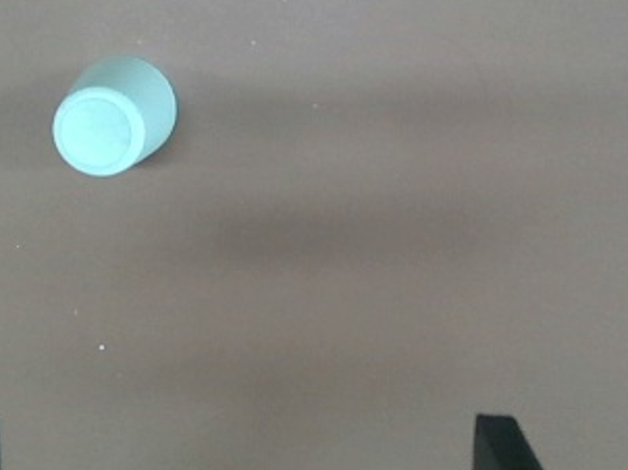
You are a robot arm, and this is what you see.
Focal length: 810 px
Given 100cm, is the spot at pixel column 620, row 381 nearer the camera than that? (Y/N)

Y

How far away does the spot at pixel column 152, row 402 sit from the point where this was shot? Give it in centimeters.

64.1cm

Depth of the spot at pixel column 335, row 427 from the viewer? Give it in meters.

0.652m

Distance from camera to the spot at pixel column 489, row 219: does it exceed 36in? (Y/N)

N

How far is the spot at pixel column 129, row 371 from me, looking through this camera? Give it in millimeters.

632mm

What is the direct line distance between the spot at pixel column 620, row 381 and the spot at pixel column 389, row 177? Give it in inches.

9.7in

